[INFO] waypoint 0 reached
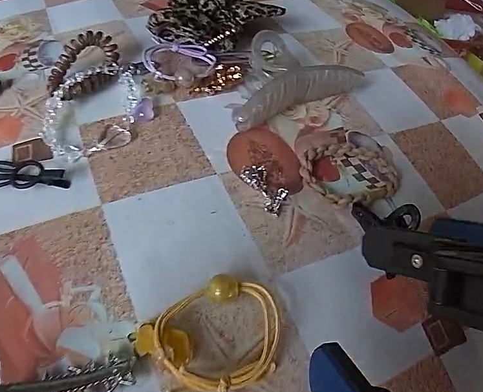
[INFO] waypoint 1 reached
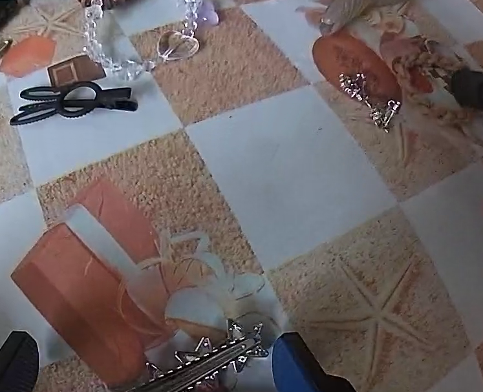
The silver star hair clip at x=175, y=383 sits 11 centimeters from the camera.
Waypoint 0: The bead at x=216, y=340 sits 16 centimeters from the camera.
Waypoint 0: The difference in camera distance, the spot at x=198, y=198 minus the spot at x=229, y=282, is 4 centimeters.
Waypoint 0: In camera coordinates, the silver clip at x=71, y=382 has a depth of 13 centimeters.
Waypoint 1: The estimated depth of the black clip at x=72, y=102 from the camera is 15 centimeters.
